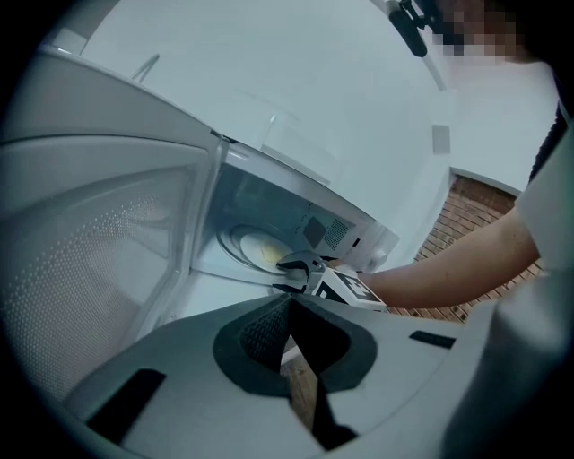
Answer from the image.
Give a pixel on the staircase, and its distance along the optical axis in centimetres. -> not in frame
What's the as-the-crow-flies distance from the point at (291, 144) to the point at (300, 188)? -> 34.0 cm
